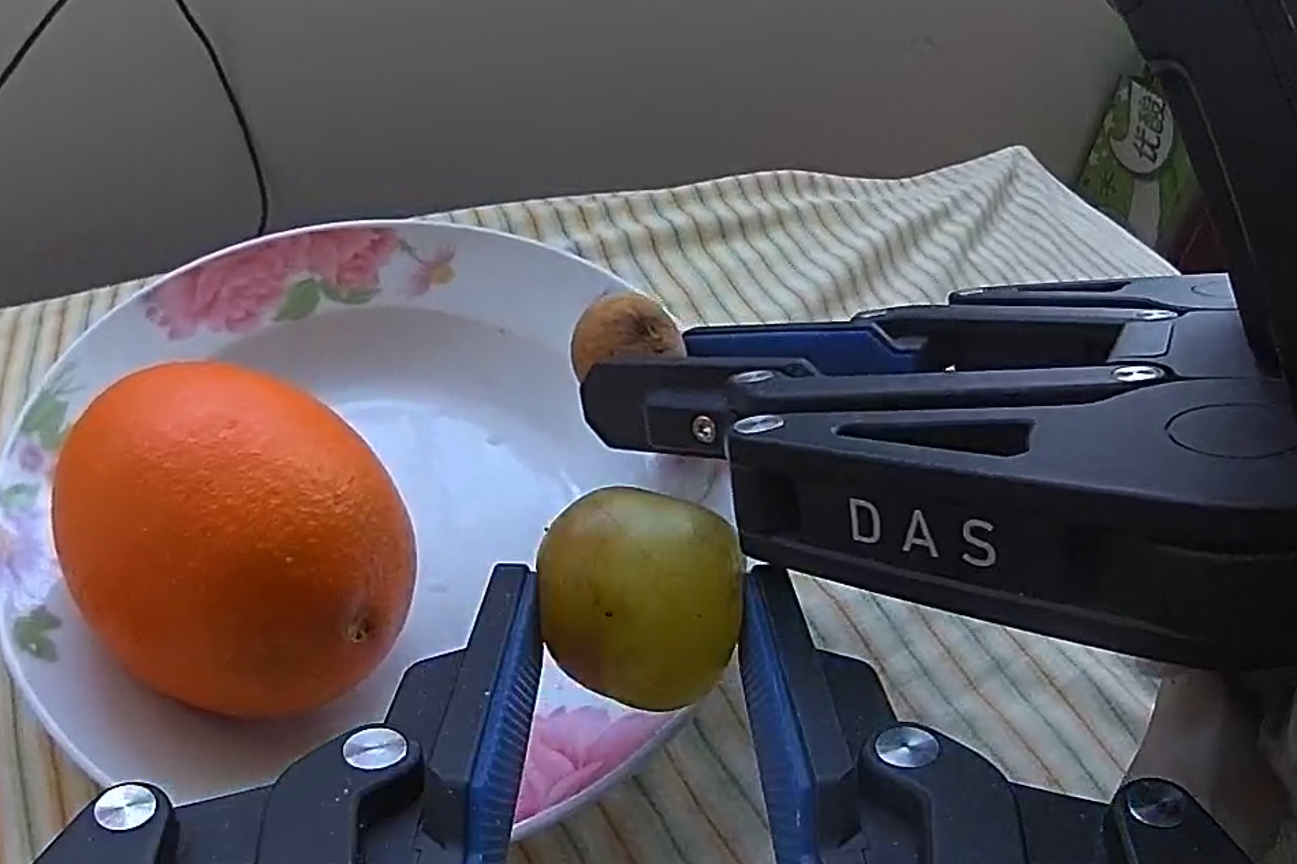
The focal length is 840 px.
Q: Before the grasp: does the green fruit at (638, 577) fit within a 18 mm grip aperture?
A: No.
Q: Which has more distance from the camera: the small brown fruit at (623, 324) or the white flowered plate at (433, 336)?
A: The white flowered plate.
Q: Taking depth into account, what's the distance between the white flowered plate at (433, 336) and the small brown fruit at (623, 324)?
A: 74 mm.
